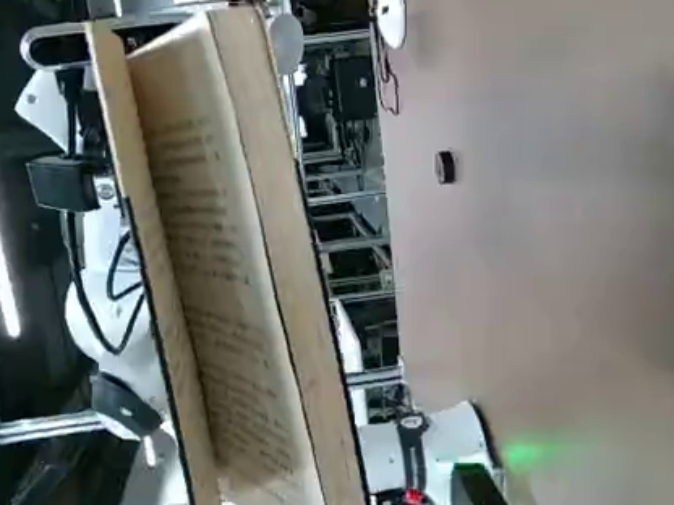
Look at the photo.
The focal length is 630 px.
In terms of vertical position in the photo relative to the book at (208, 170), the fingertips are further down.
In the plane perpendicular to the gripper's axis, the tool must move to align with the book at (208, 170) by 2.3 centimeters to the left and 7.3 centimeters up.
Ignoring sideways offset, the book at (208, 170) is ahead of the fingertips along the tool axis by 5.9 centimeters.
